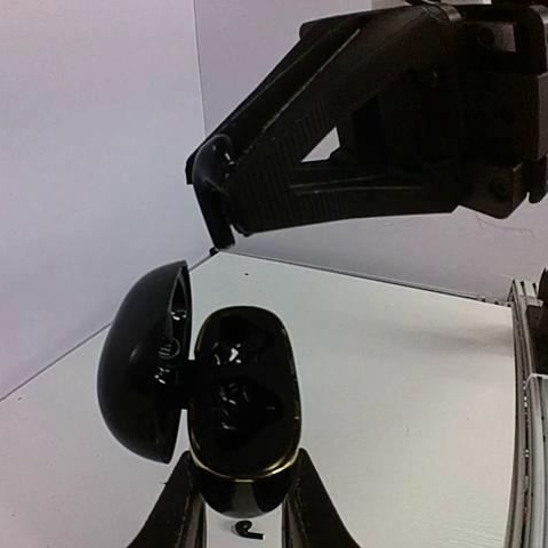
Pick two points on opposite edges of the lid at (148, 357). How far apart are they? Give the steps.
Actual size ≈ 1.9 cm
Opposite edges: (103, 351), (187, 363)
Size in the image = sqrt((187 - 103)^2 + (363 - 351)^2) = 85 px
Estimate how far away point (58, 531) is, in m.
0.327
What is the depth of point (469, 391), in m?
0.478
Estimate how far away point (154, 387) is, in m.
0.077
